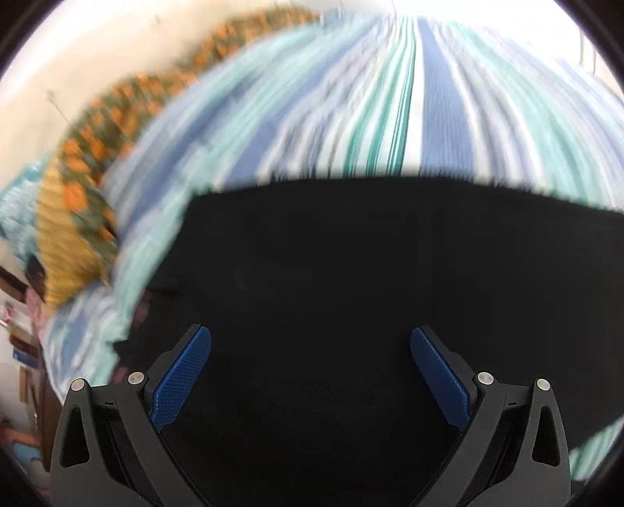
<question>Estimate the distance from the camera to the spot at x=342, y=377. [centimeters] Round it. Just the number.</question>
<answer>10</answer>
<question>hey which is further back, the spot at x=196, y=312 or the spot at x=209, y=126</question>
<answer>spot at x=209, y=126</answer>
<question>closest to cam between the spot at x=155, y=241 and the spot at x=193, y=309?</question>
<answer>spot at x=193, y=309</answer>
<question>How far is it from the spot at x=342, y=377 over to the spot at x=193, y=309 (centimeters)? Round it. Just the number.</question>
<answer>10</answer>
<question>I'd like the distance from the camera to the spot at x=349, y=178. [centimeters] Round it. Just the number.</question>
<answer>16</answer>
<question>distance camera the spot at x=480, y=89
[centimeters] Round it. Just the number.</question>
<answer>18</answer>
